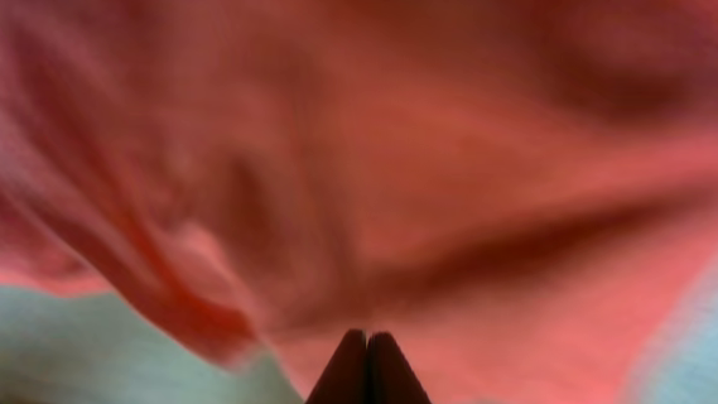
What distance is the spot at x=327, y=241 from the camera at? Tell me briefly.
160 mm.

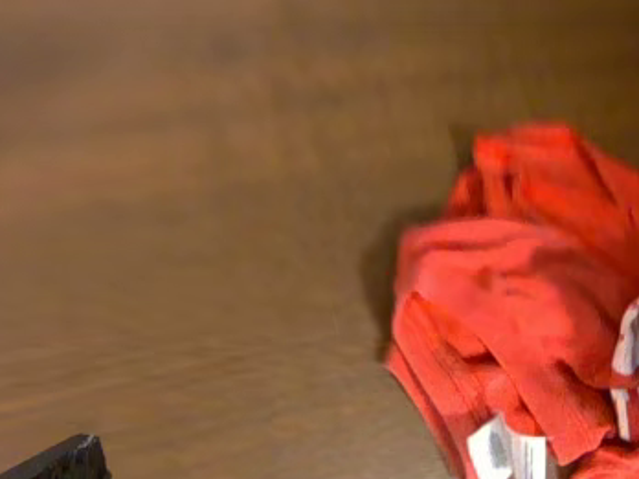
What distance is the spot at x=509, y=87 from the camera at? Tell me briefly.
379 mm.

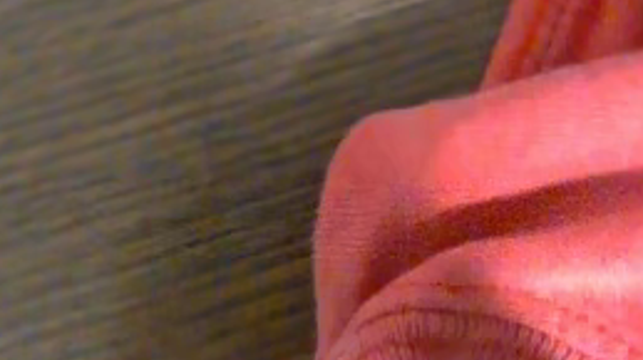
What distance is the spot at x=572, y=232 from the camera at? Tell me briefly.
95 mm.

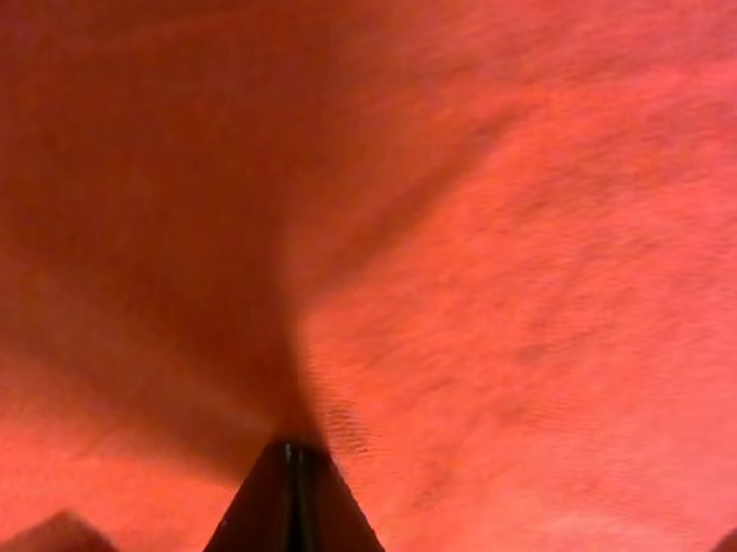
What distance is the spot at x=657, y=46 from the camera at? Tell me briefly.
74 mm.

